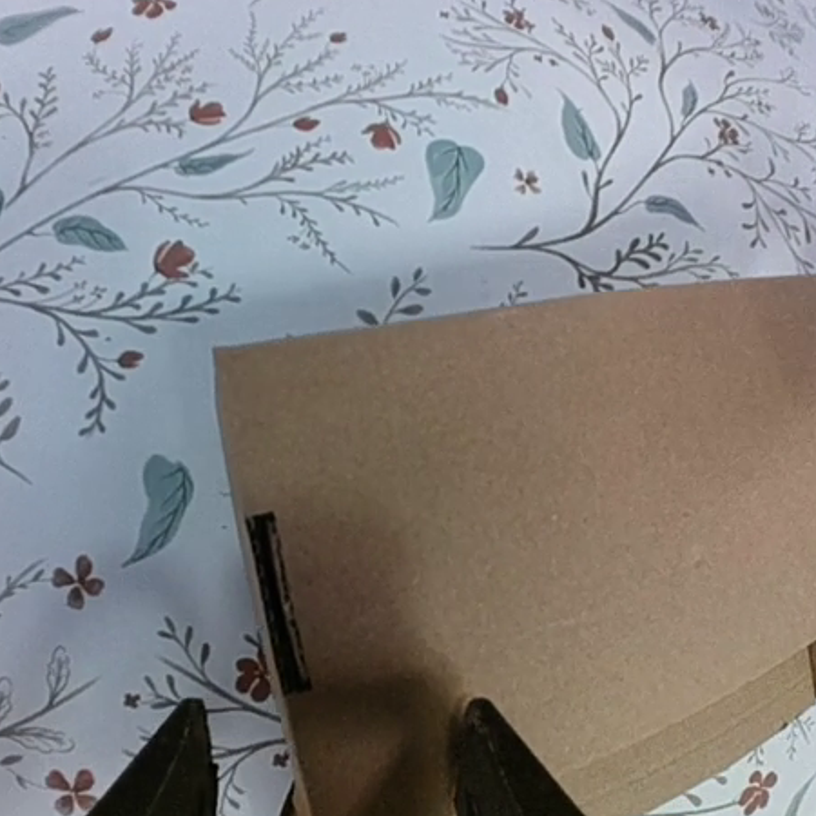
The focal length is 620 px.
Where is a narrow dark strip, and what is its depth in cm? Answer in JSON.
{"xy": [281, 604], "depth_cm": 9.7}
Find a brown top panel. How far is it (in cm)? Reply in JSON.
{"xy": [575, 532], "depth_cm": 10.6}
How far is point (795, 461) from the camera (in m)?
0.116
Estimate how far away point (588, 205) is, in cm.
18.9
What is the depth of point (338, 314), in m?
0.165
